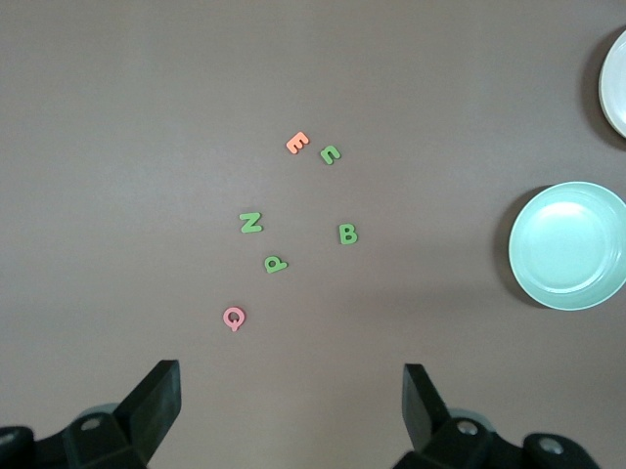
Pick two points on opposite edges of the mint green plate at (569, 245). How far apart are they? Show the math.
Real size ~ 19.7 cm
Edge pixels: (567, 183), (567, 310)
Size in pixels = 310 - 183 = 127 px
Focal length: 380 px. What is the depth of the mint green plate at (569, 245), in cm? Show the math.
Depth = focal length * real size / size in pixels = 380 * 19.7 / 127 = 58.9 cm
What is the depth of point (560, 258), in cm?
59.5
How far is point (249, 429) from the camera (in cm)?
62.2
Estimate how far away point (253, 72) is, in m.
0.578
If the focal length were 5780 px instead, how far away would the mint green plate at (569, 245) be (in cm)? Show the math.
Depth = focal length * real size / size in pixels = 5780 * 19.7 / 127 = 896.6 cm
